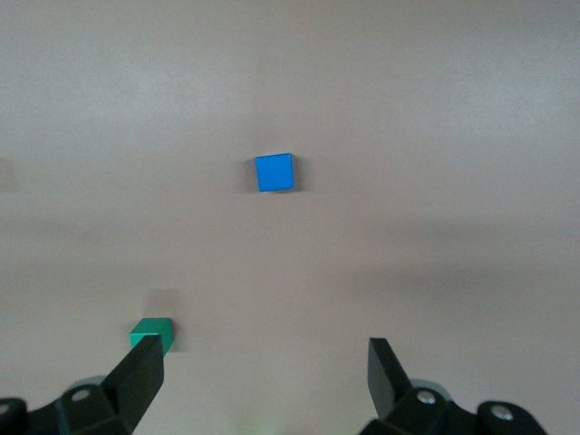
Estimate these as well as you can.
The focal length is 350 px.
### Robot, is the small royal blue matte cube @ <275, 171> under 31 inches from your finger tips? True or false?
True

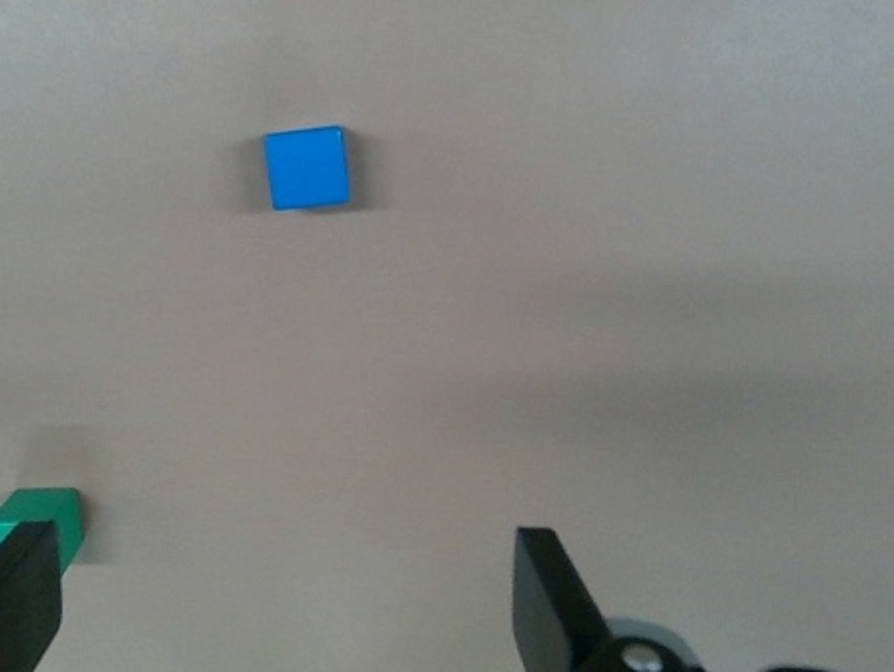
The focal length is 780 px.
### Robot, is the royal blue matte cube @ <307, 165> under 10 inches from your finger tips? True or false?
False

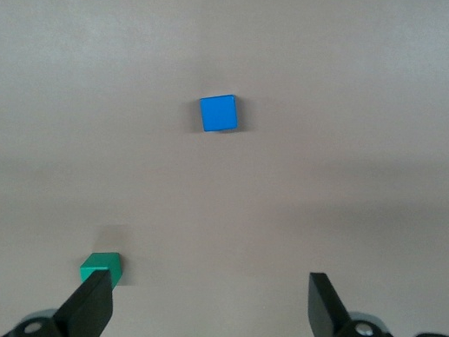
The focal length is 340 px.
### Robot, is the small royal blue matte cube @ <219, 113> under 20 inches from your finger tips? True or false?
True

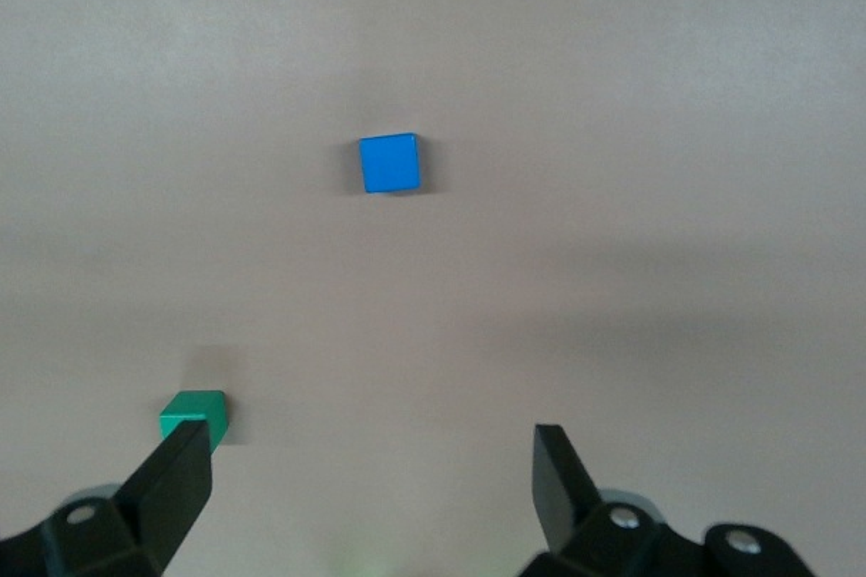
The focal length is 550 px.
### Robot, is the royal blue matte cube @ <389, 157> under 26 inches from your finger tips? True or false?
True

